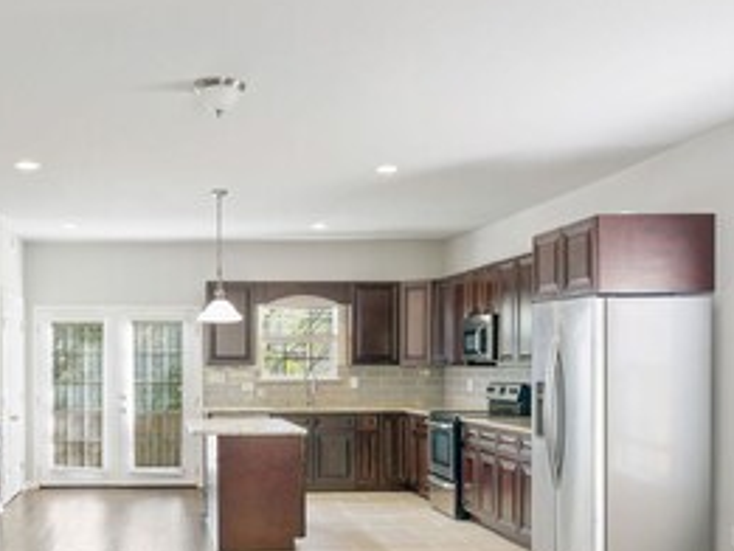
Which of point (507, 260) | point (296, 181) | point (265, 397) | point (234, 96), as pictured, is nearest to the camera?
point (234, 96)

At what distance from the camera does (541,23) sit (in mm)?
4138

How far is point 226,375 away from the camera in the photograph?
10627 mm

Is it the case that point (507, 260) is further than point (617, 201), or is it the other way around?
point (507, 260)

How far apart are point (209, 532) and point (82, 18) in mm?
4744

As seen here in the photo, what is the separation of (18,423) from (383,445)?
3.93 meters

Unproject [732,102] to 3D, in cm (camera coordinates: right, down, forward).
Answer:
(186, -88, 555)

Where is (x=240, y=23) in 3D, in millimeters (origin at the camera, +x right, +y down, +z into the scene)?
(-524, -1007, 3919)

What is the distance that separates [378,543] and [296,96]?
151 inches

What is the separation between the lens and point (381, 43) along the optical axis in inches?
167

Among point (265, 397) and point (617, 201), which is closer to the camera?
point (617, 201)

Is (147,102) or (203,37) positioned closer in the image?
(203,37)

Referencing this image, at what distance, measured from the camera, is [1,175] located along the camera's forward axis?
661 cm

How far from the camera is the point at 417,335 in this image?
10832 mm

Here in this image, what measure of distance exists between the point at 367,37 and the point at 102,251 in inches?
274

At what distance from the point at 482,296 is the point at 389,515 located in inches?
91.4

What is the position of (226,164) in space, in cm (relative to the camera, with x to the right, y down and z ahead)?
(-97, -75, 650)

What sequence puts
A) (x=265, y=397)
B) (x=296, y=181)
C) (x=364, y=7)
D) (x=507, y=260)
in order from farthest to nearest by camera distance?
(x=265, y=397) > (x=507, y=260) > (x=296, y=181) > (x=364, y=7)

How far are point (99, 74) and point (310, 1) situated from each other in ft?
4.07

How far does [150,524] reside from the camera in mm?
7891

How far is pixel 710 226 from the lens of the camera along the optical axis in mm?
6106

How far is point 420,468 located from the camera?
33.3 feet

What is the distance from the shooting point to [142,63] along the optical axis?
4.31 m
